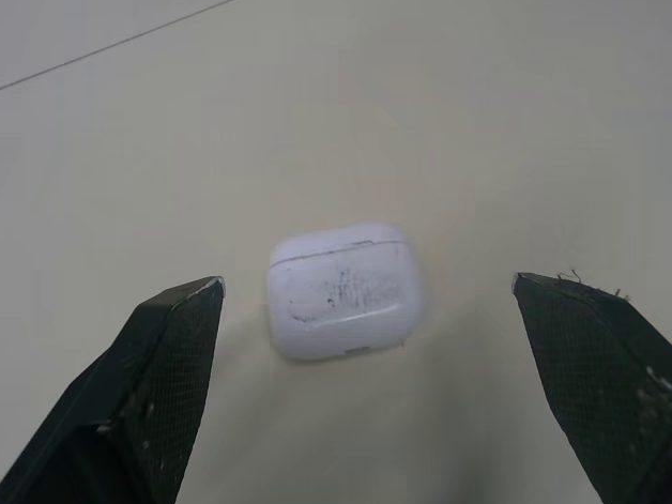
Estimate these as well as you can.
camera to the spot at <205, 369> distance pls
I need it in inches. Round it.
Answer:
3
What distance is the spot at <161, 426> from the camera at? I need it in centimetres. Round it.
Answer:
6
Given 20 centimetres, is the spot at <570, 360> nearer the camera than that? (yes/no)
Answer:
Yes
